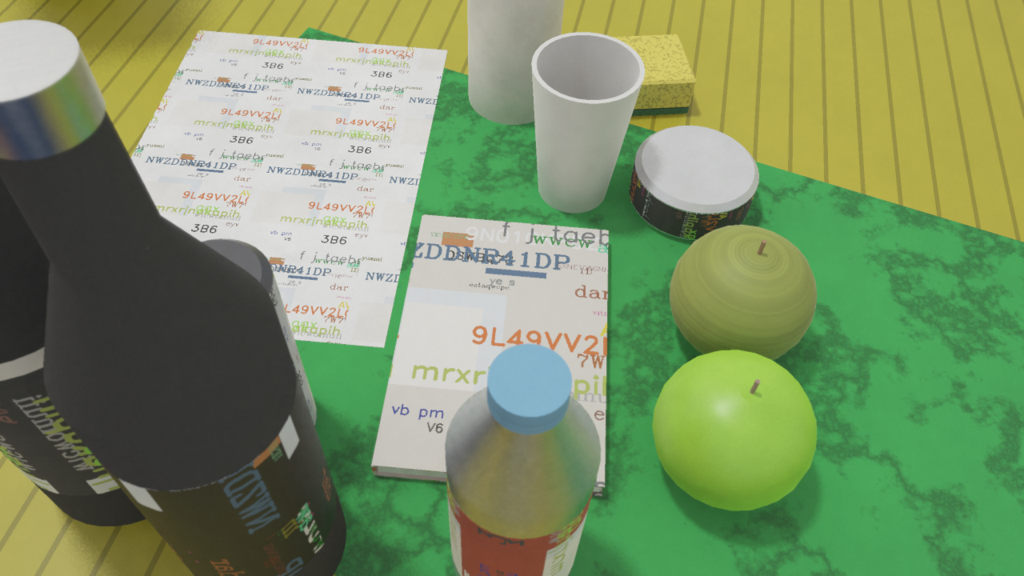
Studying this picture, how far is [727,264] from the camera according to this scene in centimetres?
45.1

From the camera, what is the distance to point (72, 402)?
0.251 meters

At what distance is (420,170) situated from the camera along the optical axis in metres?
0.592

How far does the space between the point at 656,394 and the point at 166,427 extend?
303 millimetres

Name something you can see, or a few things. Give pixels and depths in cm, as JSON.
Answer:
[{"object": "book", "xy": [482, 315], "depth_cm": 50.0}, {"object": "cup", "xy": [582, 125], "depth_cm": 49.7}]

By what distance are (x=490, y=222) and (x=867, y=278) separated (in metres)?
0.255

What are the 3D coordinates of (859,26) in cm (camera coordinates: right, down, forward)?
(30.7, -23.1, 72.0)

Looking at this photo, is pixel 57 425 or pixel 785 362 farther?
pixel 785 362

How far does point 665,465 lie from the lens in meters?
0.421

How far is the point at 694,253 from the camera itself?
470 mm

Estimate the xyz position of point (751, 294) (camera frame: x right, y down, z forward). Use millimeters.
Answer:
(130, 3, 443)

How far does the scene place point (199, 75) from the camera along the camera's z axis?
0.648 metres

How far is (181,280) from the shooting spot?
240 mm

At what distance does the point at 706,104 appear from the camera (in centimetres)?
64.9

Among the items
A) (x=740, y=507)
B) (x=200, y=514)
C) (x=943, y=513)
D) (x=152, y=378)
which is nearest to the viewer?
(x=152, y=378)

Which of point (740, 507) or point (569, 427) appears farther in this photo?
point (740, 507)

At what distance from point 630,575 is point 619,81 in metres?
0.305

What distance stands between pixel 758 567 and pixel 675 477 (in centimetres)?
6.6
